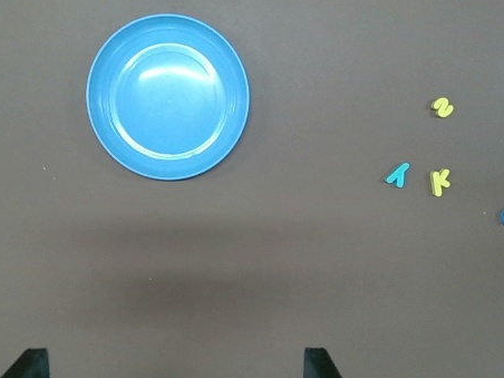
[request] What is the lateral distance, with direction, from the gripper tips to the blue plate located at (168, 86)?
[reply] Maybe 1.4in left.
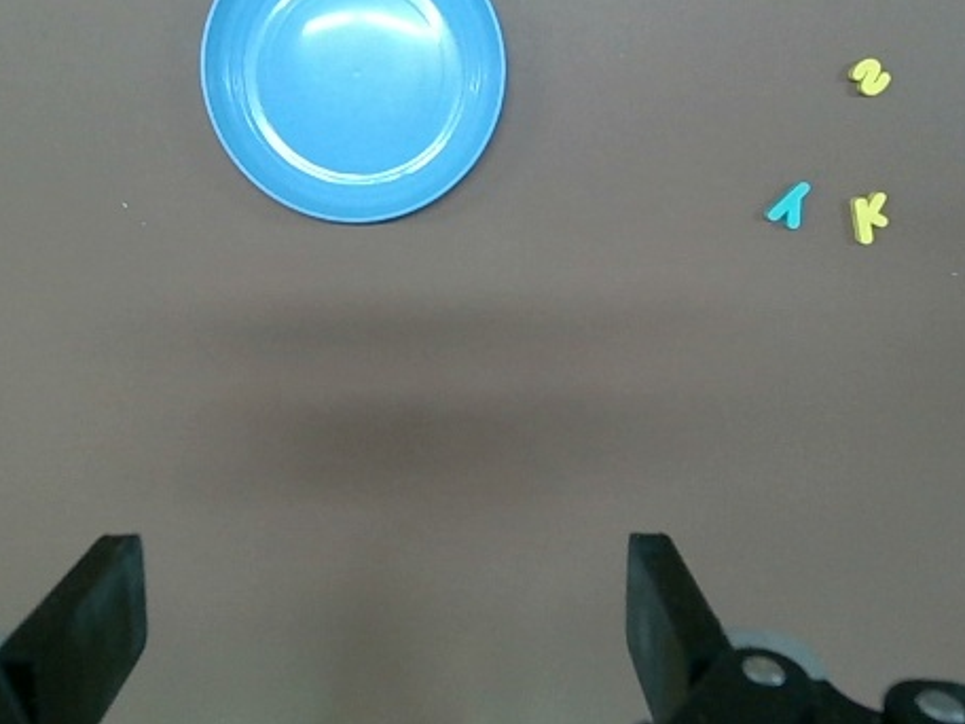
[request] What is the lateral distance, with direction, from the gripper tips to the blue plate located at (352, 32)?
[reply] Maybe 1.9in left.
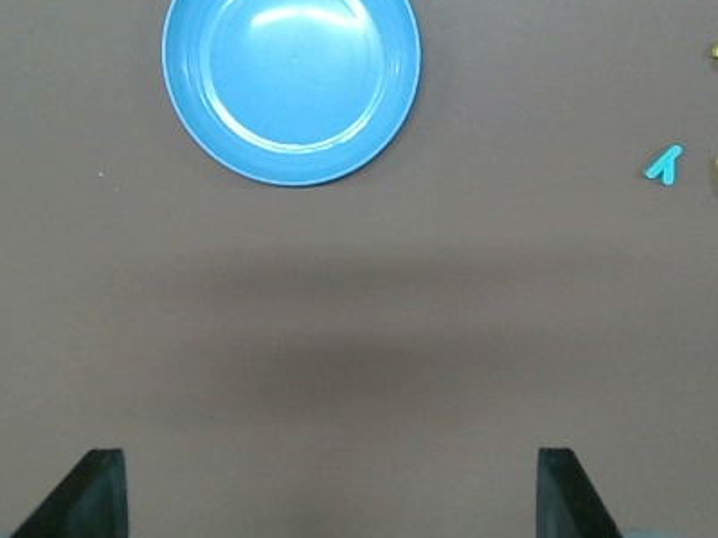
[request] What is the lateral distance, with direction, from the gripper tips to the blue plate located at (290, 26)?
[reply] Maybe 2.3in left.
